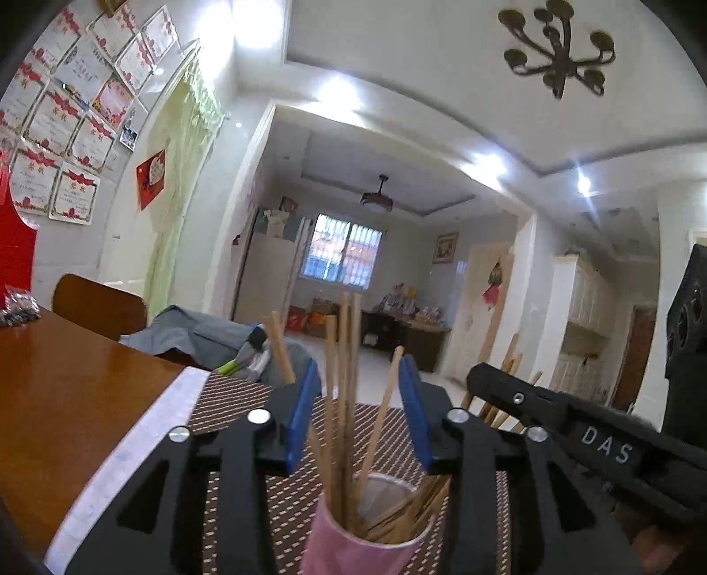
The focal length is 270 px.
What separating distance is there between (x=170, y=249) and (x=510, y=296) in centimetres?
336.1

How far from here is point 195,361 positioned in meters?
0.55

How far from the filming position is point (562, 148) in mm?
1571

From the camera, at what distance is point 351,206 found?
4.67 m

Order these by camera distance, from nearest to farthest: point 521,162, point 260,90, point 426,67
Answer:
point 426,67 < point 260,90 < point 521,162

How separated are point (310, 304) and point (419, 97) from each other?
3.62 meters

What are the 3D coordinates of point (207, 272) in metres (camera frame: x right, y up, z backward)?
(-1.130, 0.178, -1.843)

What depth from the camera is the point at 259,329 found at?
0.63 m

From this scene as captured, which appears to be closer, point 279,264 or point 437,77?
point 437,77

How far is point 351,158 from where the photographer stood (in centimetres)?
321.9

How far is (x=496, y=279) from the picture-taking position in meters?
3.23

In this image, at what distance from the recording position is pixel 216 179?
1797 mm

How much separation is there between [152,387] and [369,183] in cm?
401.8

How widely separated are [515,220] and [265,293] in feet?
11.05

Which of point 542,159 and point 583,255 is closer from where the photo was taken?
point 542,159

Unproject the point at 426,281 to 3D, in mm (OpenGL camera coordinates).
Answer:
(1251, 258, -4695)

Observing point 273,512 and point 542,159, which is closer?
point 273,512

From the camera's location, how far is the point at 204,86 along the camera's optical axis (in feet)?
3.72

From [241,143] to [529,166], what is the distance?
8.704ft

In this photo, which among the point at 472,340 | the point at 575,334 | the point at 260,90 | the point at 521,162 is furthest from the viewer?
the point at 472,340

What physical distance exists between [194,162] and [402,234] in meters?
3.91

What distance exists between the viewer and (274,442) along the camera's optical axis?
71 millimetres

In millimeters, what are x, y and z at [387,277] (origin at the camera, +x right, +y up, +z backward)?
(567, 334, -4870)
